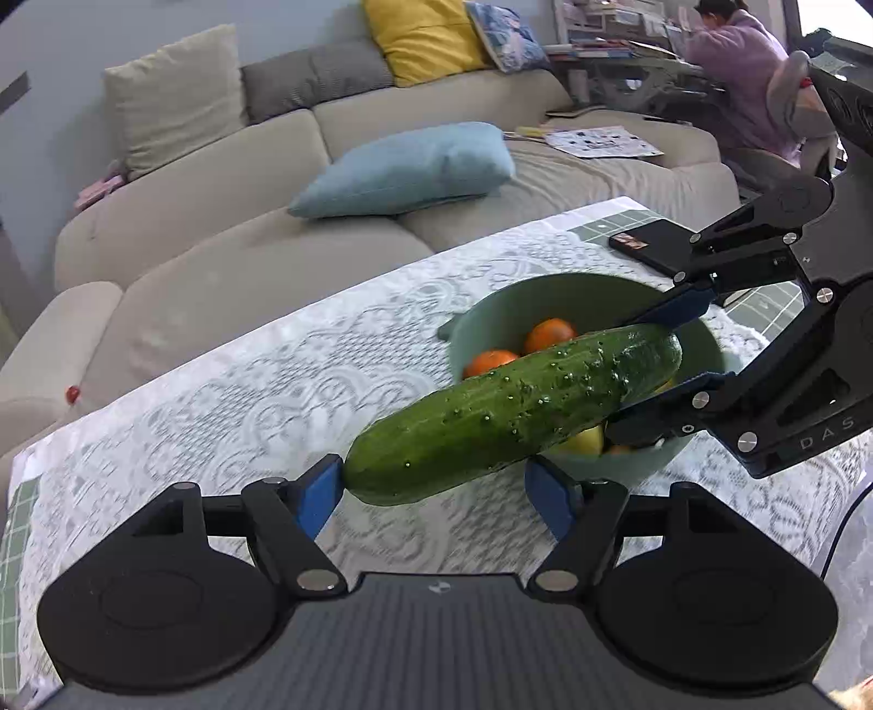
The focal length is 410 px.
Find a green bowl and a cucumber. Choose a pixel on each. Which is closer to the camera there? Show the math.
Green bowl: pixel (592, 301), depth ≈ 33.5 cm
Cucumber: pixel (498, 418), depth ≈ 13.9 cm
Compare the depths: 13.9 < 33.5
Answer: cucumber
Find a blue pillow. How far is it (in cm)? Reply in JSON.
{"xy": [398, 173], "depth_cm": 70.1}
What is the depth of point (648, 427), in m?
0.145
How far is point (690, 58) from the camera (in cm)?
92.9
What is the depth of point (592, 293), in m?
0.332
